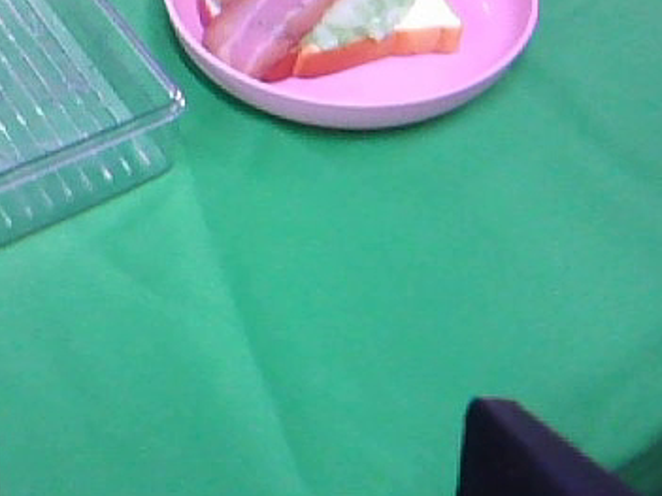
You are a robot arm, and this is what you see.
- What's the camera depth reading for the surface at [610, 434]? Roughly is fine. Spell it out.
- Forty-one centimetres
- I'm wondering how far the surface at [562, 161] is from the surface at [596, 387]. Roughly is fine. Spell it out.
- Thirteen centimetres
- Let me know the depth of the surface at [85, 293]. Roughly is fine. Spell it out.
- Forty-two centimetres
